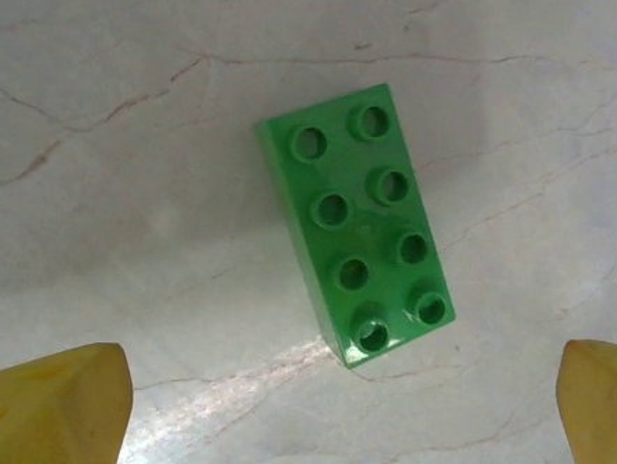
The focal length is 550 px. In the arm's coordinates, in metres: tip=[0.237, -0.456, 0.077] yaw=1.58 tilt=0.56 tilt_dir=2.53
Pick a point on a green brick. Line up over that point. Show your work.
Green brick: pixel (335, 154)
Going straight down, the gripper lands at: (269, 296)
Gap right in the image ~ 0.011 m
Gap up in the image ~ 0.037 m
Image right, in the arm's axes = (cos(yaw), sin(yaw)) = (cos(1.58), sin(1.58)) = (-0.009, 1.000)
Image up, in the arm's axes = (-sin(yaw), cos(yaw)) = (-1.000, -0.009)
Move = gap right * image right + gap up * image up = 0.011 * (-0.009, 1.000) + 0.037 * (-1.000, -0.009) = (-0.037, 0.011) m
Goal = tip + move = (0.237, -0.456) + (-0.037, 0.011) = (0.200, -0.445) m
Length of the move = sqrt((-0.037)**2 + 0.011**2) = 0.039 m
Lined up before moving (within 0.02 m)? 0.039 >= 0.02, so no
